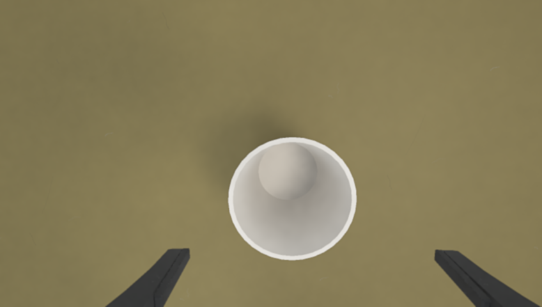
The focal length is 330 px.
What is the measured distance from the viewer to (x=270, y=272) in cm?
33.2

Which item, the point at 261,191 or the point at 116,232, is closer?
the point at 261,191

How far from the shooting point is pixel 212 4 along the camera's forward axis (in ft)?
0.942

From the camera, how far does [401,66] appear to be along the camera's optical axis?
0.294m

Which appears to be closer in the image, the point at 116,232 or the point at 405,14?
the point at 405,14

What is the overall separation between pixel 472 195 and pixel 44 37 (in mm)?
424

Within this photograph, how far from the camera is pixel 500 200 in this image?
1.032 ft

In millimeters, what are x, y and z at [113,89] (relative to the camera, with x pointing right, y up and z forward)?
(-145, 59, 302)

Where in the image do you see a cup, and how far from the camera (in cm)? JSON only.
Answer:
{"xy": [292, 198], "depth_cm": 31.3}

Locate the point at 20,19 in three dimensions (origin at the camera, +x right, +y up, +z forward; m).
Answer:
(-0.224, 0.120, 0.292)

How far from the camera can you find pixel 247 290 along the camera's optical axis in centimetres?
33.6

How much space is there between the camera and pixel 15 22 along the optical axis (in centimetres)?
29.3

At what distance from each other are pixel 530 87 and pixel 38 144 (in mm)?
460

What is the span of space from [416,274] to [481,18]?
0.809 ft

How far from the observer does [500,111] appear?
300 millimetres

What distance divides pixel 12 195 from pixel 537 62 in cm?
50.8

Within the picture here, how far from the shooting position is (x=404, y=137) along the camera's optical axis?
305mm
